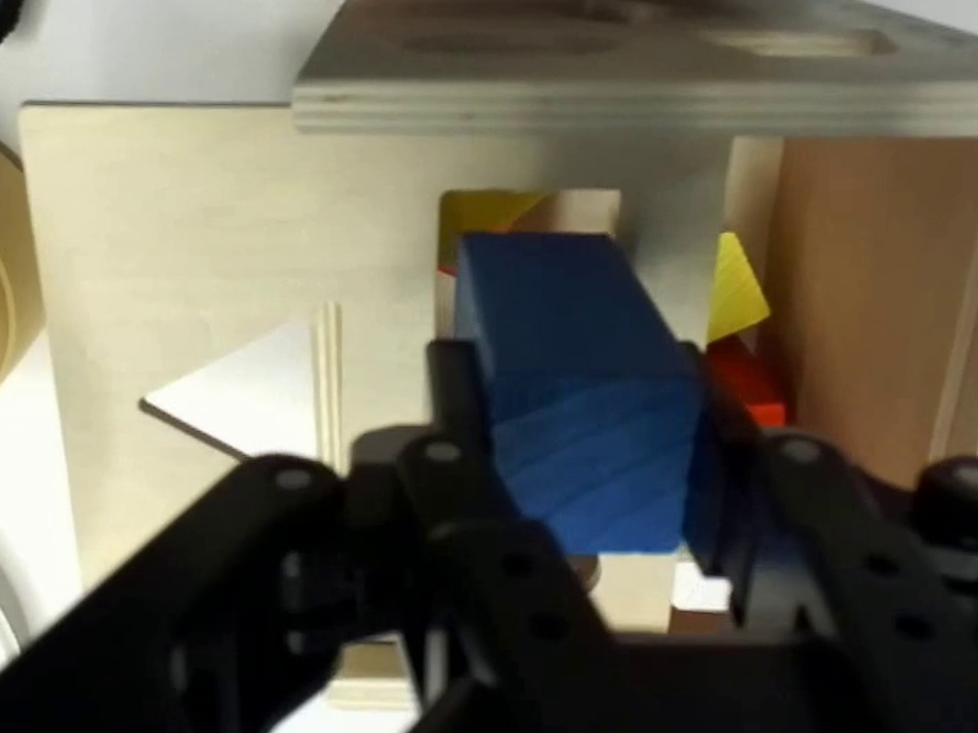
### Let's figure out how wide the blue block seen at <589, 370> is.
~3.0 centimetres

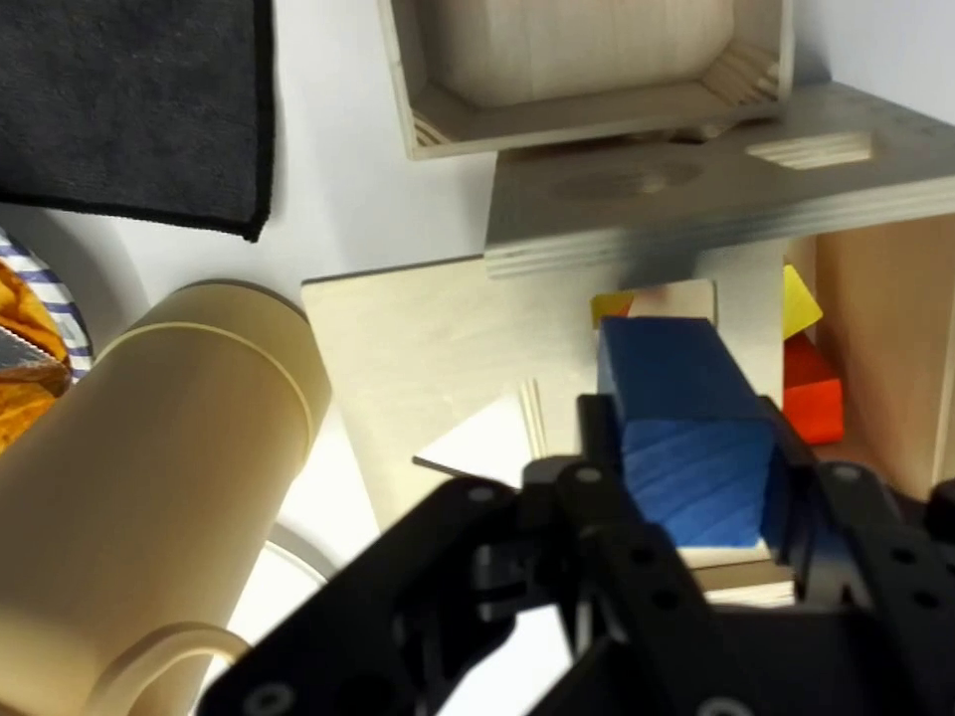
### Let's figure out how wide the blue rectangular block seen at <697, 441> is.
~3.0 centimetres

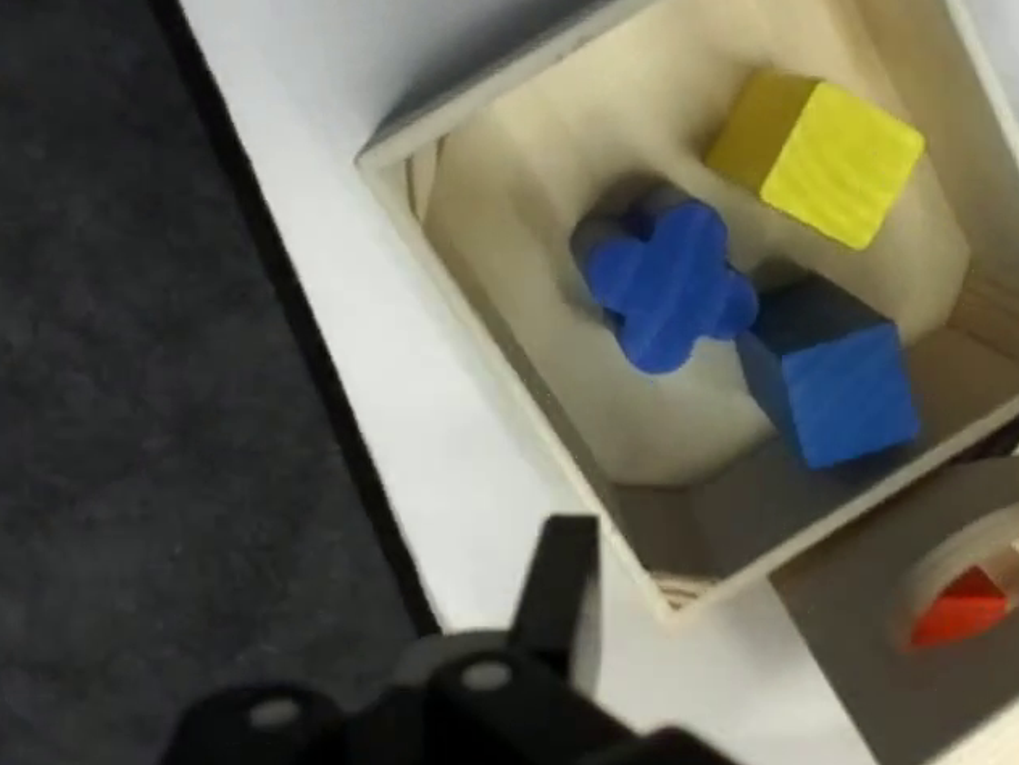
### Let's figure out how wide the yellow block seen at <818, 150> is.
~2.9 centimetres

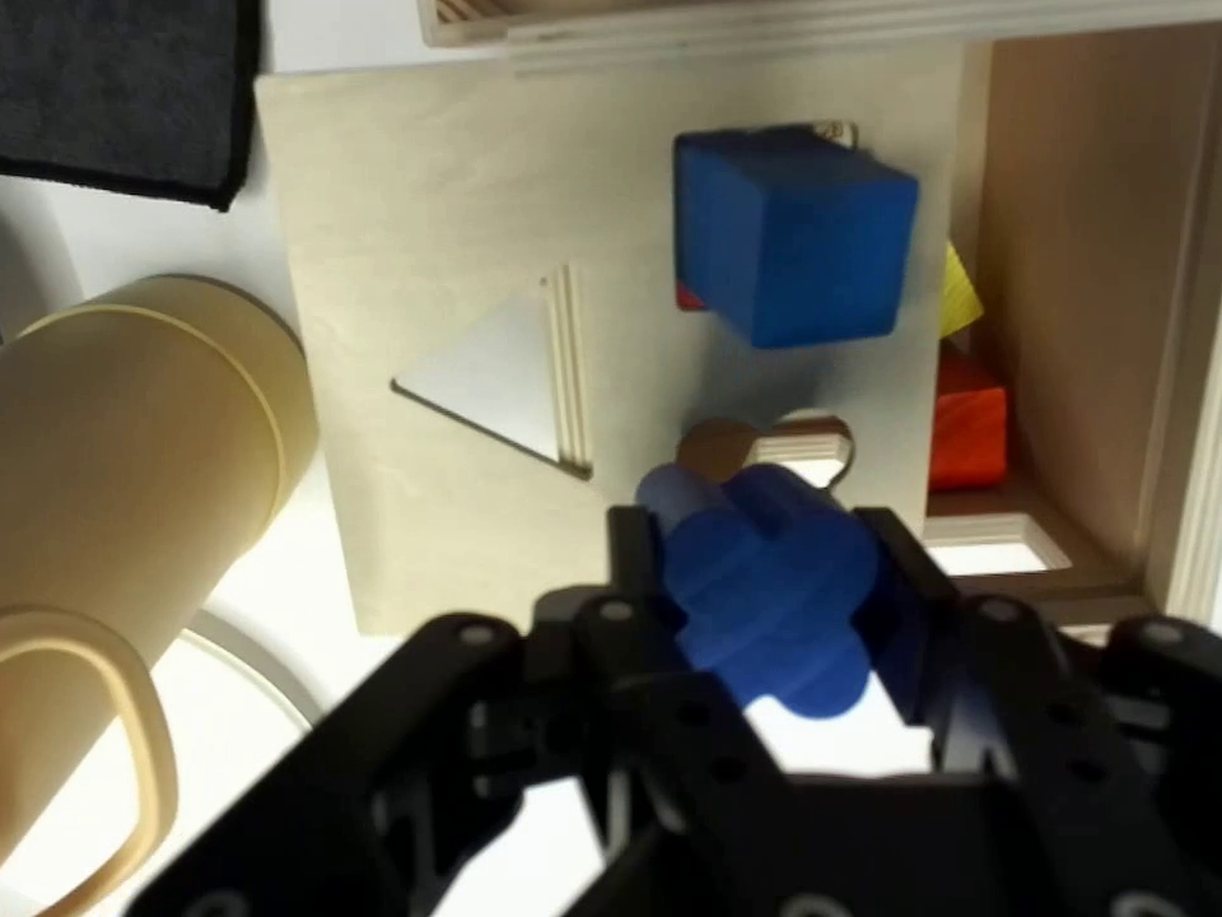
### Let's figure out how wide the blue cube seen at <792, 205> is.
~4.3 centimetres

